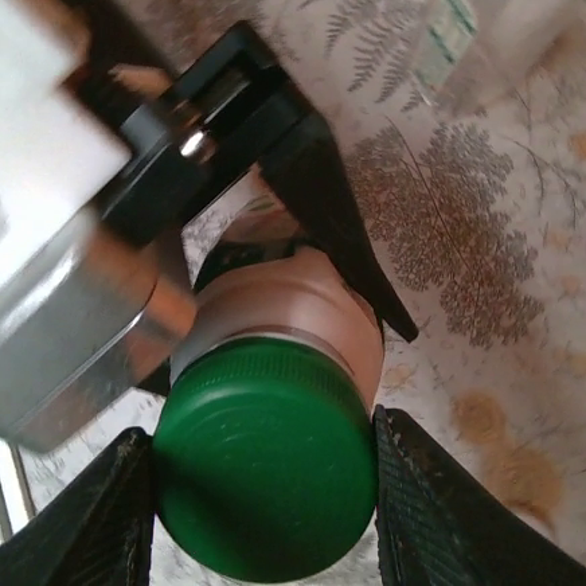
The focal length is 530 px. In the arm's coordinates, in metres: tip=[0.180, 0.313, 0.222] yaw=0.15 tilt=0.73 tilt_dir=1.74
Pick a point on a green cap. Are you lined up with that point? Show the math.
Green cap: at (266, 458)
Where the gripper would land if lowered straight down: (260, 443)
Gap right in the picture ≈ 0.001 m
Gap up in the picture ≈ -0.002 m
Picture right, in the arm's axes = (cos(yaw), sin(yaw)) = (cos(0.15), sin(0.15)) = (0.989, 0.149)
Picture up, in the arm's axes = (-sin(yaw), cos(yaw)) = (-0.149, 0.989)
Move = gap right × picture right + gap up × picture up = 0.001 × (0.989, 0.149) + (-0.002) × (-0.149, 0.989) = (0.001, -0.002) m
New position = tip + move = (0.180, 0.313) + (0.001, -0.002) = (0.181, 0.311) m
Distance to move = √(0.001² + (-0.002)²) = 0.002 m
Lined up (within 0.02 m)? 0.002 < 0.02, so yes
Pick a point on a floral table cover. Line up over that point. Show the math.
Floral table cover: at (523, 219)
Where the gripper would land if lowered straight down: (260, 443)
Gap right in the picture ≈ 0.161 m
Gap up in the picture ≈ 0.115 m
Picture right, in the arm's axes = (cos(yaw), sin(yaw)) = (cos(0.15), sin(0.15)) = (0.989, 0.149)
Picture up, in the arm's axes = (-sin(yaw), cos(yaw)) = (-0.149, 0.989)
Move = gap right × picture right + gap up × picture up = 0.161 × (0.989, 0.149) + 0.115 × (-0.149, 0.989) = (0.142, 0.138) m
New position = tip + move = (0.180, 0.313) + (0.142, 0.138) = (0.322, 0.451) m
Distance to move = √(0.142² + 0.138²) = 0.198 m
Lined up to begin with (within 0.02 m)? 0.198 ≥ 0.02, so no
